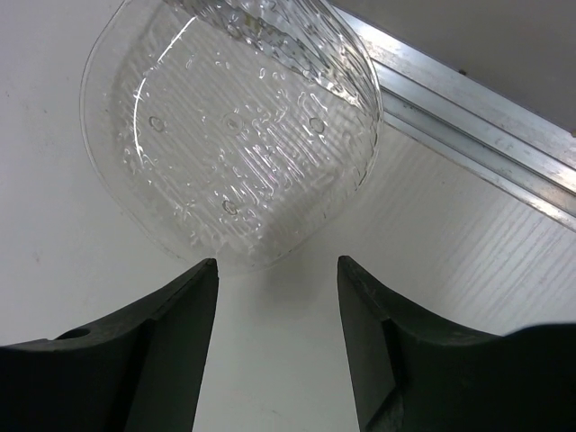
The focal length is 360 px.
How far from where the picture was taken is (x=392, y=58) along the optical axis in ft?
0.56

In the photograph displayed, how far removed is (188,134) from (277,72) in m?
0.06

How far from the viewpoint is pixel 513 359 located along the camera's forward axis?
3.7 cm

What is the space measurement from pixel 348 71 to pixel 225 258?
12.4 centimetres

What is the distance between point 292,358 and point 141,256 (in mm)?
114

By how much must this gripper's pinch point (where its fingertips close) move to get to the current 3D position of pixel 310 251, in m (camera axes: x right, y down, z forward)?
(0.017, -0.001, 0.051)

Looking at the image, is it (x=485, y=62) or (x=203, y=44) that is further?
(x=203, y=44)

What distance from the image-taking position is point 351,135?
181mm

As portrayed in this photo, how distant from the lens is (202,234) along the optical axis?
0.697 feet

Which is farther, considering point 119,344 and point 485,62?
point 485,62

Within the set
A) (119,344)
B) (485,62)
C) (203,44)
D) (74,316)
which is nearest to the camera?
(119,344)

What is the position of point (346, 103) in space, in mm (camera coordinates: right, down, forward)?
(29, -57, 178)

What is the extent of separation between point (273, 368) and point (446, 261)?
123 mm

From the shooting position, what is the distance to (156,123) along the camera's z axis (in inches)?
7.97

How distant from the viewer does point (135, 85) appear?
0.656 ft

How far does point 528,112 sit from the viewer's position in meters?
0.16

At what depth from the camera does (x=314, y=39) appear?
0.570 ft

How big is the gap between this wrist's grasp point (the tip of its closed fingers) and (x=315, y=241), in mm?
53

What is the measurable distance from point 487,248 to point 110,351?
177 mm

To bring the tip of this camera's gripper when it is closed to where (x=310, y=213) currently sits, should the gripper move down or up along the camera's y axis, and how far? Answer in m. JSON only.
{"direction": "up", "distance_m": 0.022}

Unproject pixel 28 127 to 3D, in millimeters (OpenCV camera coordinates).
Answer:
(-166, -58, 223)

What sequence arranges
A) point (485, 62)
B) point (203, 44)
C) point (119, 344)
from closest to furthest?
1. point (119, 344)
2. point (485, 62)
3. point (203, 44)

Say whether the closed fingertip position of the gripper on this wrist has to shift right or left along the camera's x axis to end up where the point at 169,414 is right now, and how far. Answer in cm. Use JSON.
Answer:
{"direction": "left", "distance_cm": 2.5}

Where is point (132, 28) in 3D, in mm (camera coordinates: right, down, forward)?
(-86, -104, 193)

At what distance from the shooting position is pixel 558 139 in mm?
164

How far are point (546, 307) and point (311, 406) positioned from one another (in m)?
0.14

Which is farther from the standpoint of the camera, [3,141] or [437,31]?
[3,141]
